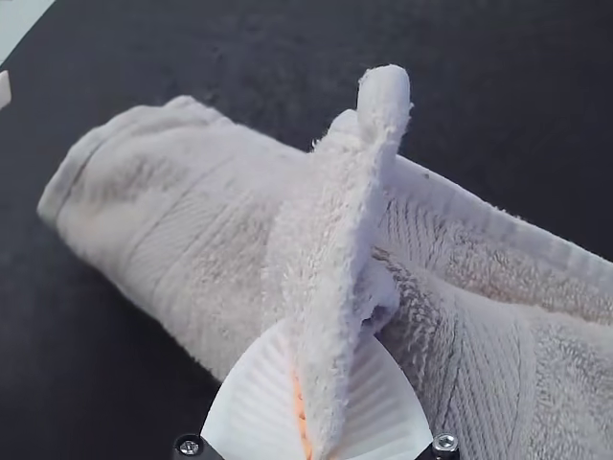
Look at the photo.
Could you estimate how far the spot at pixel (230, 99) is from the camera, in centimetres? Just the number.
26.4
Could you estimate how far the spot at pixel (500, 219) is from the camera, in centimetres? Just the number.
18.1
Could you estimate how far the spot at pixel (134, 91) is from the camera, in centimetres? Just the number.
29.4
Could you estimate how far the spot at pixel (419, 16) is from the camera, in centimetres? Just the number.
24.8
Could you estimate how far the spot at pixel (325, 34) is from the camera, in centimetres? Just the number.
26.2
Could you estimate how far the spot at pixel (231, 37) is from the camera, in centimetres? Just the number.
28.4
